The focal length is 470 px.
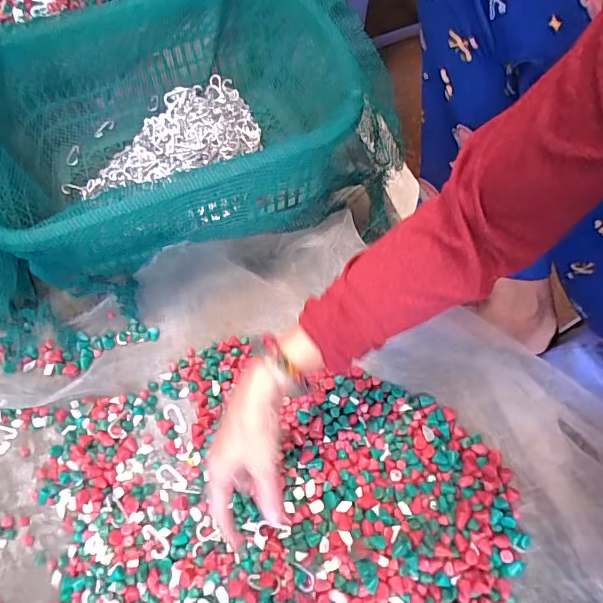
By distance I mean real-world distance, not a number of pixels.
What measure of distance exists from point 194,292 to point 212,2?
0.400 m

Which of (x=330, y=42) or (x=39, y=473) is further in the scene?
(x=330, y=42)

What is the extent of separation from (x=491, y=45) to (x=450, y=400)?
35.1cm

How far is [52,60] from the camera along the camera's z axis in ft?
1.922

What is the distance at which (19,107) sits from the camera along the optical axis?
605 mm

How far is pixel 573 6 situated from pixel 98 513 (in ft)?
1.924

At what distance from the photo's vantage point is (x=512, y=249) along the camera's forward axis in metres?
0.343

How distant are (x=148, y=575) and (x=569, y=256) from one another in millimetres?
494

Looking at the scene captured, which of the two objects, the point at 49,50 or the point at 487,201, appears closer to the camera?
the point at 487,201

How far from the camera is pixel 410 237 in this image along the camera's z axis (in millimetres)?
357

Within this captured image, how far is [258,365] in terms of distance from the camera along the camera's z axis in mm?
375

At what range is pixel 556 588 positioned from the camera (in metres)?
0.455

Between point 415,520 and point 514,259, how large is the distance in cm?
29.4

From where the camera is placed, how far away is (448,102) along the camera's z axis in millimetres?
384

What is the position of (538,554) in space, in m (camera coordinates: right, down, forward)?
(0.235, 0.252, 0.476)

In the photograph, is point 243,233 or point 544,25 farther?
point 243,233

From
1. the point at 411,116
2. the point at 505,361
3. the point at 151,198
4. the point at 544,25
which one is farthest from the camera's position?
the point at 411,116

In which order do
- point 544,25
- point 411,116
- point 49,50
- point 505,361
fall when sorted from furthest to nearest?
point 411,116, point 49,50, point 505,361, point 544,25

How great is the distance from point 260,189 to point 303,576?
394 millimetres

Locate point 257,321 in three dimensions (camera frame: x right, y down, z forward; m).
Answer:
(-0.057, 0.025, 0.588)

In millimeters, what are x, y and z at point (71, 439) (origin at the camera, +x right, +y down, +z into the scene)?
(-264, 159, 516)

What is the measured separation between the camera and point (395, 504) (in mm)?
492

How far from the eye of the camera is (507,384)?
0.518 metres
